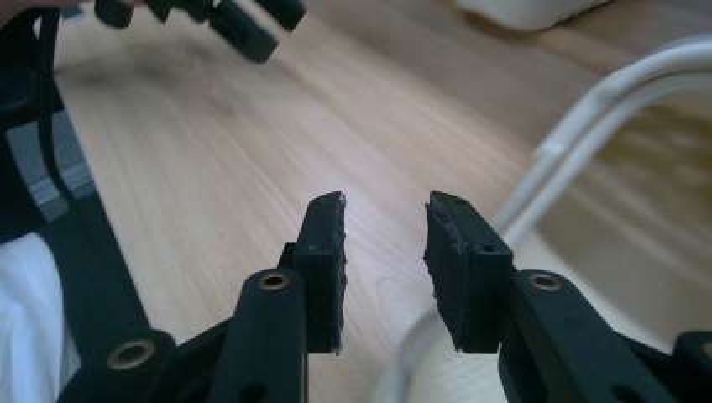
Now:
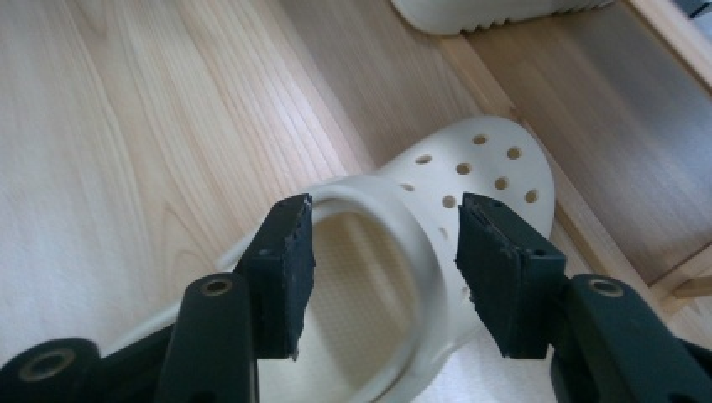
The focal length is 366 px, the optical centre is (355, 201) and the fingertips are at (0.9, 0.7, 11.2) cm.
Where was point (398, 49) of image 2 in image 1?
[500, 56]
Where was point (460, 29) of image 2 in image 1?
[556, 20]
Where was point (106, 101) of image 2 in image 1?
[250, 160]
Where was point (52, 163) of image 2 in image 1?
[216, 225]
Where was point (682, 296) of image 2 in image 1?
out of view
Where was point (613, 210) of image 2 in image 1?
out of view
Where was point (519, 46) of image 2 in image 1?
[616, 22]
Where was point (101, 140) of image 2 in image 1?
[257, 194]
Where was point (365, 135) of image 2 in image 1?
[512, 127]
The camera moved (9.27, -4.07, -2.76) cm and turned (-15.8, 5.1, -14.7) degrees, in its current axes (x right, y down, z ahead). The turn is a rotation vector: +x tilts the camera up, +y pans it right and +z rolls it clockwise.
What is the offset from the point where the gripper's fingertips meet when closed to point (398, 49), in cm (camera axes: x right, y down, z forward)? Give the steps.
In image 1: (500, 56)
Lens distortion: small
With the camera's turn undone = (500, 56) rotated by (15.8, -5.1, 14.7) degrees = (530, -23)
Disparity in x = 530 - 398 = 132 px
Pixels from centre = 530 - 355 = 175 px
Depth = (focal length * move right - pixels from centre * move ahead) / disparity = (366 * 9.27 - 175 * (-2.76)) / 132 = (3392.82 - (-483)) / 132 = 3875.82 / 132 = 29.4 cm
Right of the camera = (x - centre x) * depth / focal length = (398 - 355) * 29.4 / 366 = 3.5 cm
Down from the camera = (y - centre y) * depth / focal length = (49 - 201) * 29.4 / 366 = -12.2 cm
From the fingertips = (right, down, depth) - fingertips = (3.5, -12.2, 29.4) - (0.9, 0.7, 11.2) = (2.6, -12.9, 18.2) cm
Would closing now pinch that exact spot? no
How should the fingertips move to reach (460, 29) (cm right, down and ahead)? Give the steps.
In image 1: (556, 20)
Lens distortion: small
With the camera's turn undone = (556, 20) rotated by (15.8, -5.1, 14.7) degrees = (602, -47)
Disparity in x = 602 - 460 = 142 px
Pixels from centre = 602 - 355 = 247 px
Depth = (focal length * move right - pixels from centre * move ahead) / disparity = (366 * 9.27 - 247 * (-2.76)) / 142 = (3392.82 - (-681.72)) / 142 = 4074.54 / 142 = 28.7 cm
Right of the camera = (x - centre x) * depth / focal length = (460 - 355) * 28.7 / 366 = 8.2 cm
Down from the camera = (y - centre y) * depth / focal length = (29 - 201) * 28.7 / 366 = -13.5 cm
From the fingertips = (right, down, depth) - fingertips = (8.2, -13.5, 28.7) - (0.9, 0.7, 11.2) = (7.3, -14.2, 17.5) cm
Would closing now pinch that exact spot? no
